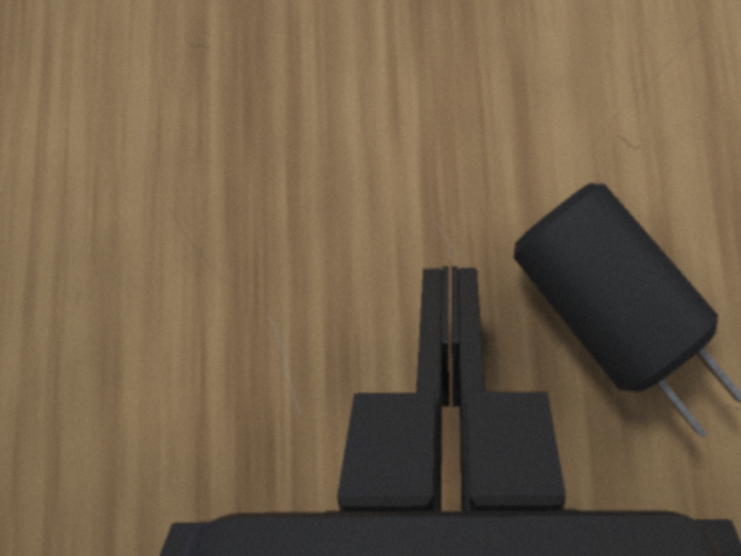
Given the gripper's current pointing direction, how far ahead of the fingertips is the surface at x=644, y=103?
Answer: 4.6 cm
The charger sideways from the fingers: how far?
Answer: 4.0 cm to the right
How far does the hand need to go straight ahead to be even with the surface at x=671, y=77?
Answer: 5.0 cm
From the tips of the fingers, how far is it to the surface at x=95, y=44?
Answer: 14.8 cm
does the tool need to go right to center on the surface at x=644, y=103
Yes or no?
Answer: yes
